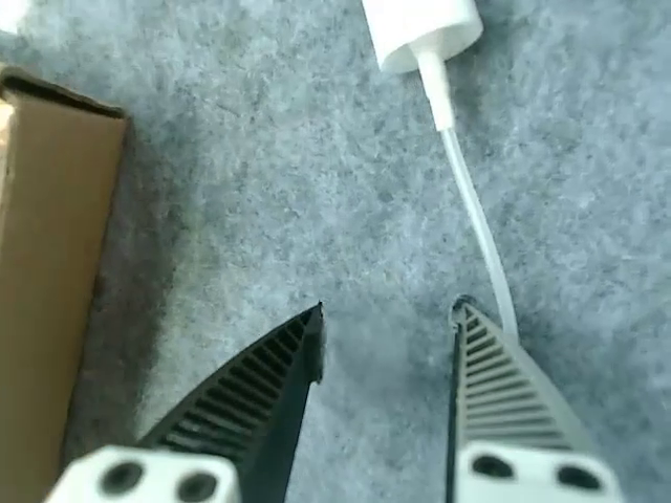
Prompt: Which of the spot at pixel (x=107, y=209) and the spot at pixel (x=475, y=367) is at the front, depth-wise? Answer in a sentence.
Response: Between the spot at pixel (x=107, y=209) and the spot at pixel (x=475, y=367), the one more in the foreground is the spot at pixel (x=475, y=367).

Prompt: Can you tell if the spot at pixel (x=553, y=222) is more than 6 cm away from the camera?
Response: yes

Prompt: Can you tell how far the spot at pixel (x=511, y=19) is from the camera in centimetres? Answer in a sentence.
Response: The distance from the camera to the spot at pixel (x=511, y=19) comes out to 10.9 cm.

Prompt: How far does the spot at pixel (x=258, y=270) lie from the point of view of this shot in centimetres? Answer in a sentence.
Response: The distance from the camera to the spot at pixel (x=258, y=270) comes out to 12.9 cm.

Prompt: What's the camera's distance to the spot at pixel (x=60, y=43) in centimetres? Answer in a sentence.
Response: Judging by eye, the spot at pixel (x=60, y=43) is 13.2 cm from the camera.

